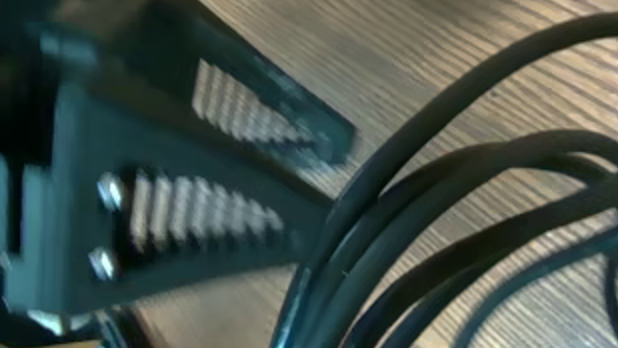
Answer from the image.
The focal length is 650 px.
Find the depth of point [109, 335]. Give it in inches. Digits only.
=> 20.2
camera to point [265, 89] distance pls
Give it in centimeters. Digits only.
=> 20.8
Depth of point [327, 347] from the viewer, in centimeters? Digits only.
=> 8.6
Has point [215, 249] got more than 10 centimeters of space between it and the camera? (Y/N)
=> Y
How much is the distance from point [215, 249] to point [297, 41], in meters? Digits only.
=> 0.207
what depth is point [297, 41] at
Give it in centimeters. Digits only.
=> 35.3
